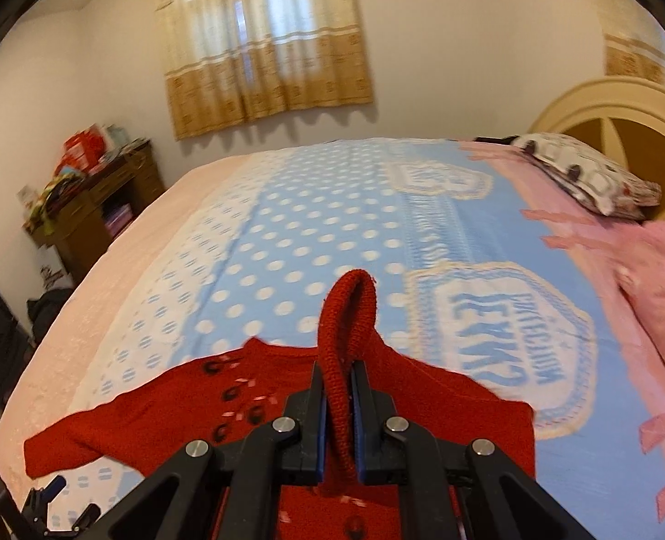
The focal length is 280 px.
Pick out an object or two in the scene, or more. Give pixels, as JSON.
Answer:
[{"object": "patterned pillow", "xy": [584, 173]}]

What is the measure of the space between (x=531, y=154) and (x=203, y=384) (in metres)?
1.228

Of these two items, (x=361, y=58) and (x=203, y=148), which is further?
(x=203, y=148)

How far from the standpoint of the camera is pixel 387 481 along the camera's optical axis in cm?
5.5

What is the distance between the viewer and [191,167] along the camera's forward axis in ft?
6.710

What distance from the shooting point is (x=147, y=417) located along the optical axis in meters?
0.291

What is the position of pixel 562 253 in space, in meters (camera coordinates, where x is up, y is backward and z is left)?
(0.049, -0.443, -0.480)

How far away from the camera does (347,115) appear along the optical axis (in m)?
1.766

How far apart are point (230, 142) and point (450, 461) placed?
2.291 m

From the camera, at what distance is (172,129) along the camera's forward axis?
1.813 metres

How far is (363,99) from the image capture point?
162.9 cm

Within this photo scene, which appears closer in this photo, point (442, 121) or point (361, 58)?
point (361, 58)

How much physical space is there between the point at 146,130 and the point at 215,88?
765mm

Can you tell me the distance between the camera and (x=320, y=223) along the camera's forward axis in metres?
0.620

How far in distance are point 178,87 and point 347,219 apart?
1.979 meters

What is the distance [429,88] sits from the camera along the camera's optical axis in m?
1.552

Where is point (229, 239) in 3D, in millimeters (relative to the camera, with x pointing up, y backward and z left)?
(73, -622, 238)

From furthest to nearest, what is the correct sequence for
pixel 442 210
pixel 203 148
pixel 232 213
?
pixel 203 148 → pixel 232 213 → pixel 442 210
